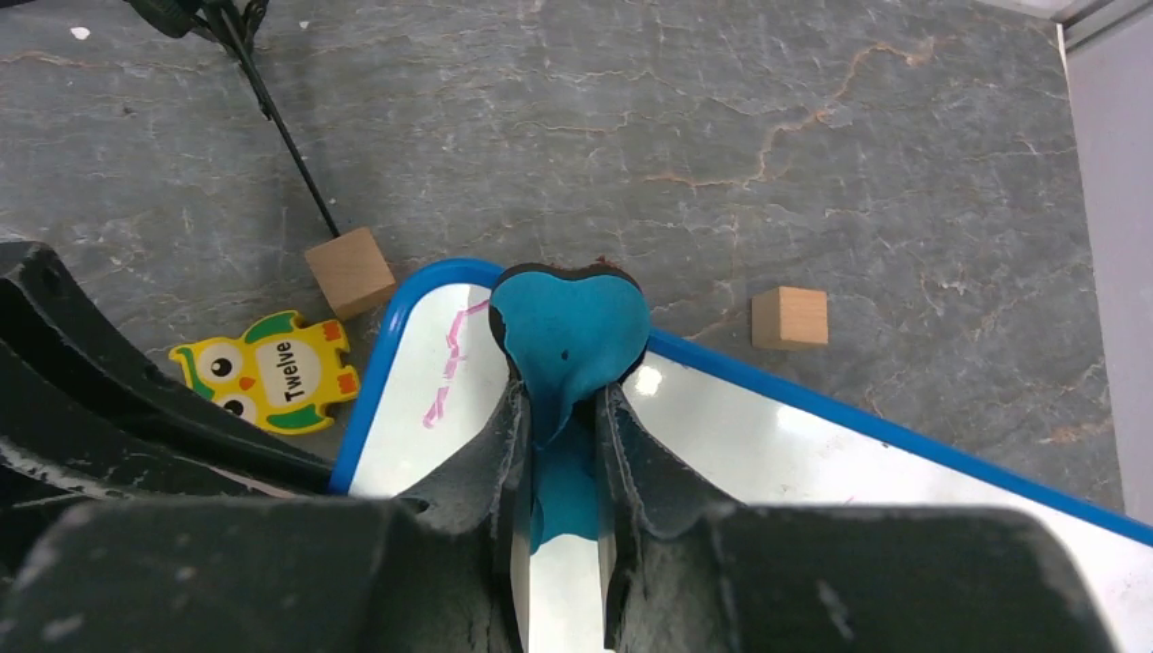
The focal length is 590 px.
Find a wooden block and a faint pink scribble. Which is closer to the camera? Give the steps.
Wooden block: pixel (346, 261), depth ≈ 26.0 cm
Faint pink scribble: pixel (434, 414), depth ≈ 16.2 cm
Comparison: 16.2 < 26.0
Closer: faint pink scribble
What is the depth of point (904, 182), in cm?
38.9
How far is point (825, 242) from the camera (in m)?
0.364
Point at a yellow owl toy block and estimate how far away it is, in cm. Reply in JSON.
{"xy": [269, 374], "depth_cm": 25.5}
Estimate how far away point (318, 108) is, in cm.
29.7
